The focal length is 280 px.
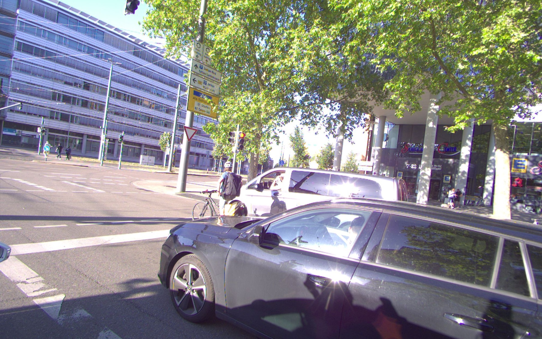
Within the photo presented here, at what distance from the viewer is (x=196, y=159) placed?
79341 millimetres

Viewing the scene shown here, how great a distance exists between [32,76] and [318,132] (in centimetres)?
5479

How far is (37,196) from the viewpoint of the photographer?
8.54 metres

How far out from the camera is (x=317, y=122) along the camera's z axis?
1811cm

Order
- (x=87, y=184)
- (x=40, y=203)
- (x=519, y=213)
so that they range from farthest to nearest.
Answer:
(x=519, y=213), (x=87, y=184), (x=40, y=203)

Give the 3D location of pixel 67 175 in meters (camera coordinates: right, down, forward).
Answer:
(-11.95, -0.10, 16.25)

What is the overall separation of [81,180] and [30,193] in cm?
645

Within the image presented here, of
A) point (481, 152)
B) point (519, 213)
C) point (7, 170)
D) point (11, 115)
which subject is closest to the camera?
point (7, 170)

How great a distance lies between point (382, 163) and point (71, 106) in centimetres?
5553

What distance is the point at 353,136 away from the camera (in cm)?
2153

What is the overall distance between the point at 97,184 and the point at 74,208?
731 cm

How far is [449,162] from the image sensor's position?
100ft

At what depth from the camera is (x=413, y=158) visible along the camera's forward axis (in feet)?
111

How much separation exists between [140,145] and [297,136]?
4309 centimetres

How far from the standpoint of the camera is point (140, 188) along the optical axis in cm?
1535

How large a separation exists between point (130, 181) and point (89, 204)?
35.0 feet

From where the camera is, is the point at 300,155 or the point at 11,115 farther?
the point at 11,115

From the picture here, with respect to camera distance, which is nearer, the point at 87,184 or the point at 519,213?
the point at 87,184

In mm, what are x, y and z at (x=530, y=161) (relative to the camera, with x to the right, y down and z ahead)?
(28403, -1670, 30679)

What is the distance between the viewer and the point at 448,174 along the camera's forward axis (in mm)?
31992

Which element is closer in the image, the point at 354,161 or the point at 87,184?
the point at 87,184

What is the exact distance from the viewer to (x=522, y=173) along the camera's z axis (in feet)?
102

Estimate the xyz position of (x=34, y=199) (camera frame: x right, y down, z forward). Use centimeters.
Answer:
(-685, 61, 802)
